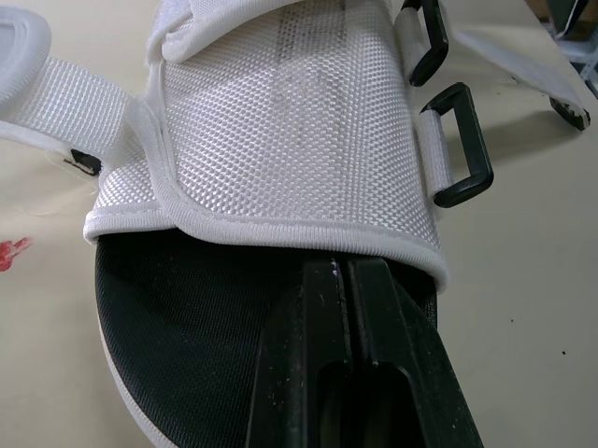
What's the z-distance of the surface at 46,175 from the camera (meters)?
0.146 meters.
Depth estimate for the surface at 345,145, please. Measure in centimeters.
9.6 centimeters.
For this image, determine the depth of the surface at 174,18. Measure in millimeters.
118 millimeters.
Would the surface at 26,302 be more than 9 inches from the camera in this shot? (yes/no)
No.
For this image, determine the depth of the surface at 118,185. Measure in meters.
0.110 meters.
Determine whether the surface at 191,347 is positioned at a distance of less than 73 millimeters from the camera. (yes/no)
No.
